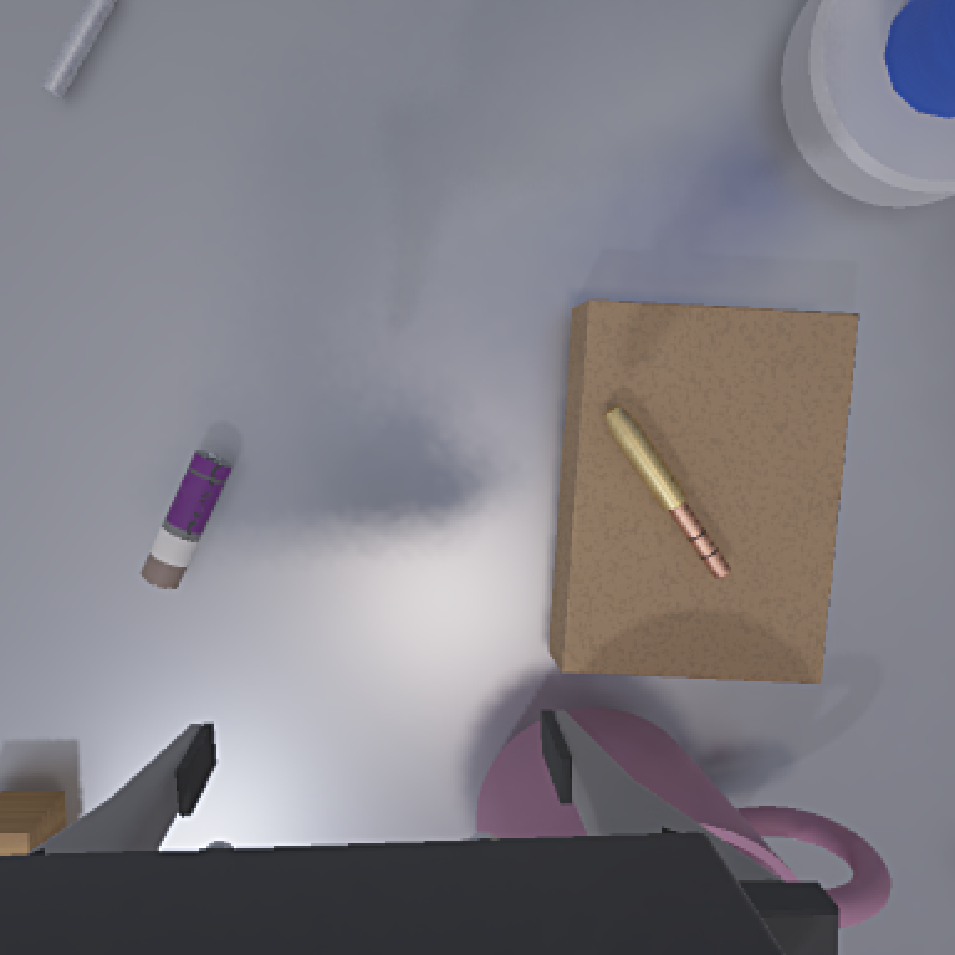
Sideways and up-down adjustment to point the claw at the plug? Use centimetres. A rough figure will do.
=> right 9 cm, up 4 cm
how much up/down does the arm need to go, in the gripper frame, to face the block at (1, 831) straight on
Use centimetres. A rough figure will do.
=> down 8 cm
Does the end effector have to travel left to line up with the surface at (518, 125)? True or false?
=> false
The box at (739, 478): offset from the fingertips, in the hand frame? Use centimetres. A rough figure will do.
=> right 12 cm, up 4 cm, forward 10 cm
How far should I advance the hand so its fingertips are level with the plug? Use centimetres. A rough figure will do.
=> 9 cm
